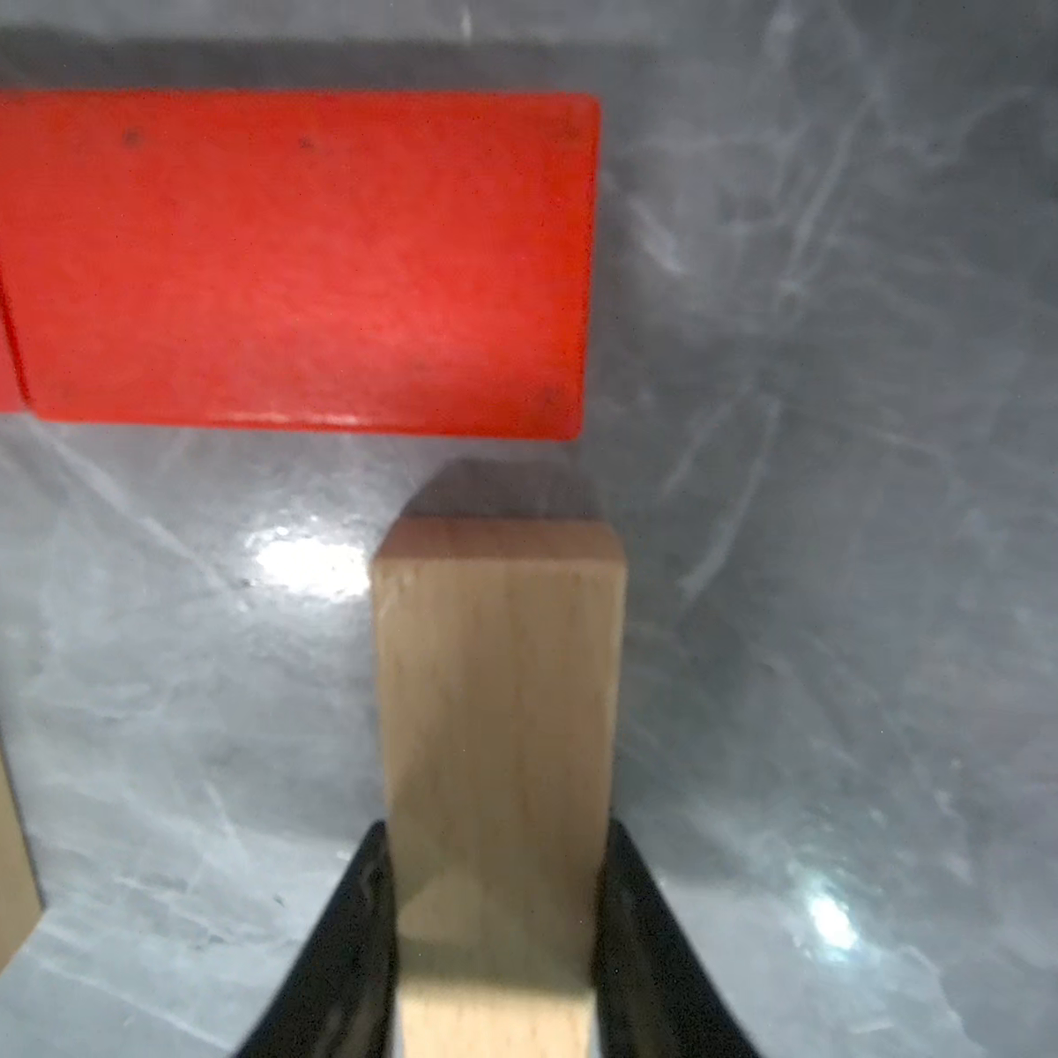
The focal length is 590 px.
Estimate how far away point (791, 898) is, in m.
0.100
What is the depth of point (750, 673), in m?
0.086
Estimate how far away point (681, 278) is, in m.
0.070
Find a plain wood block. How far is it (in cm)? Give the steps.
Location: (496, 600)
Edges: (385, 788), (610, 788)
Span in pixels = 610 − 385 = 225 px
Physical span ≈ 2.8 cm
Distance from the camera = focal length × physical span / span in pixels = 590 × 2.8 / 225 = 7.3 cm
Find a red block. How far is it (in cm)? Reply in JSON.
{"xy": [268, 258], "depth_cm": 5.8}
